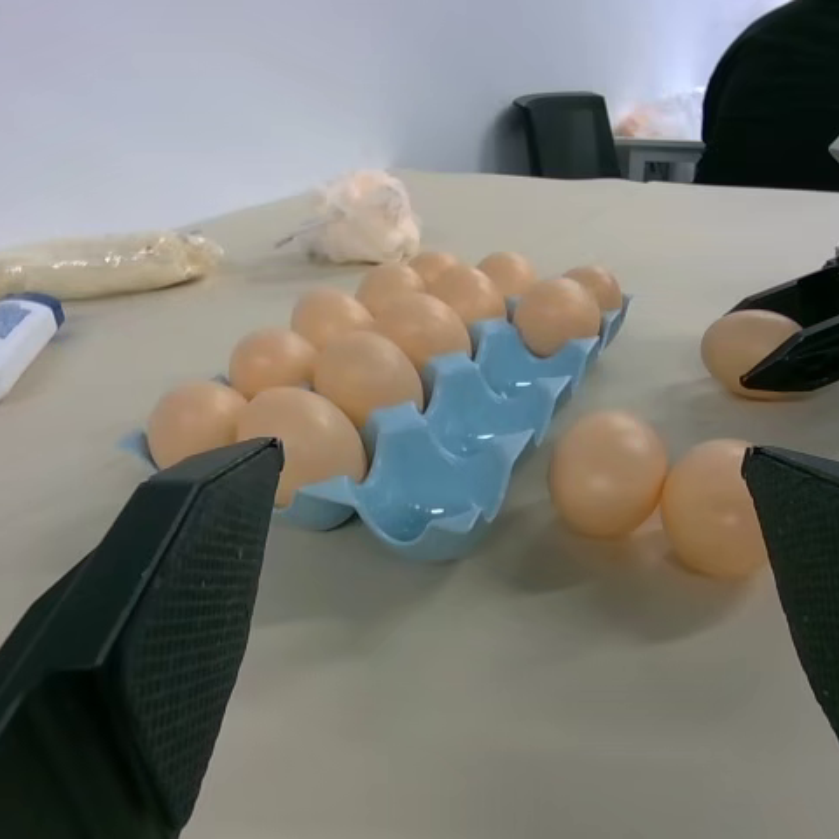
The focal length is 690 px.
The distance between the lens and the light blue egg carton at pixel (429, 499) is 22.6 centimetres.
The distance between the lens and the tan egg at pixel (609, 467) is 21.6 centimetres.
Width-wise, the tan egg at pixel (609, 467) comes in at 3.7 centimetres.
